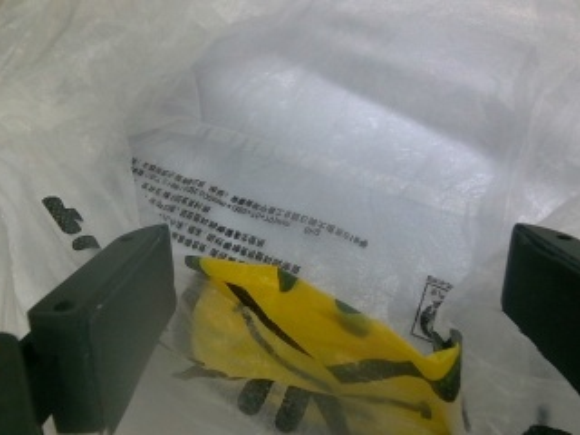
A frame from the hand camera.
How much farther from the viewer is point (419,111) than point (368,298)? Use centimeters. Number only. 5.3
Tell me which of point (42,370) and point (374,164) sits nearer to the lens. point (42,370)
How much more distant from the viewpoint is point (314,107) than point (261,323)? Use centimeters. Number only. 8.7
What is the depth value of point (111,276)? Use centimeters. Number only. 7.3
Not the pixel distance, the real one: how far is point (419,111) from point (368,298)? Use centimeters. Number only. 10.0
